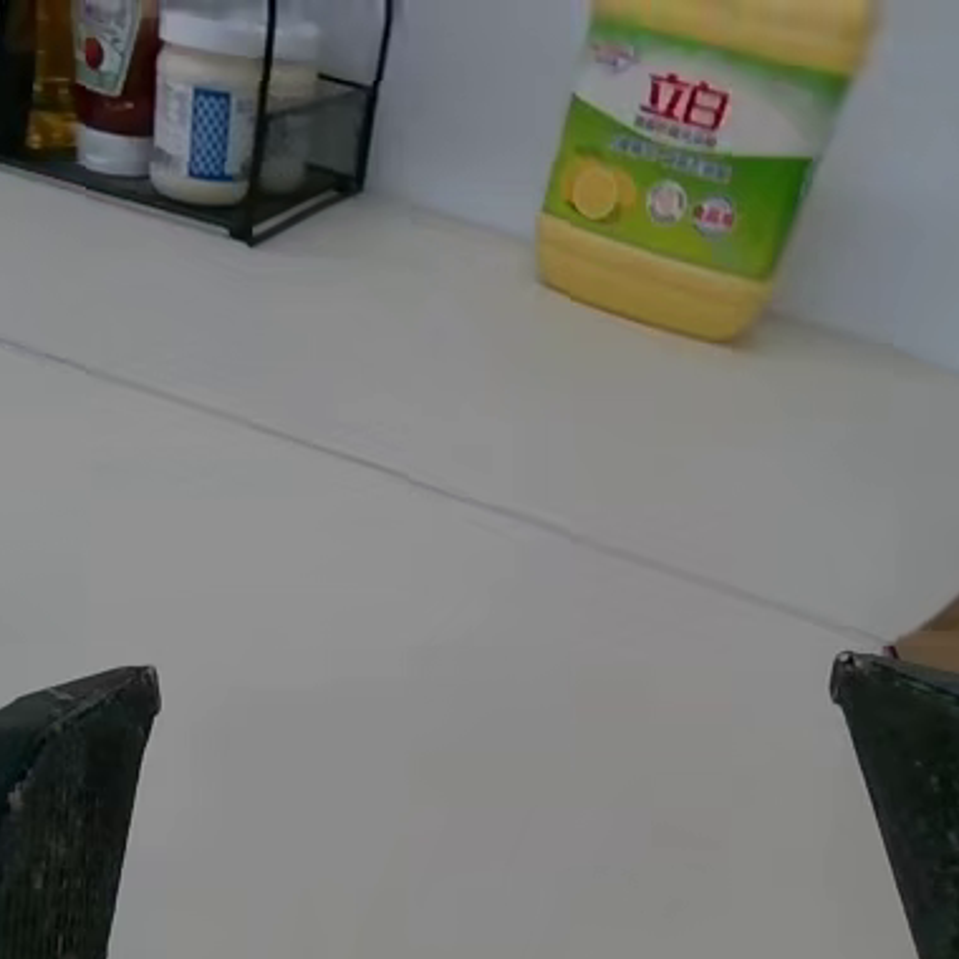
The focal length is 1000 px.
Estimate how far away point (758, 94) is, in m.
0.50
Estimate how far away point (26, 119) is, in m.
0.59
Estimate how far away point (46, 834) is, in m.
0.07
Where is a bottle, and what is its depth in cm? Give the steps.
Pixel: (702, 102)
Opposite edges: (569, 113), (811, 175)
Apparent size = √((811 - 569)² + (175 - 113)²) = 250 px
Physical size ≈ 13.3 cm
Distance = focal length × physical size / apparent size = 1000 × 13.3 / 250 = 53.2 cm
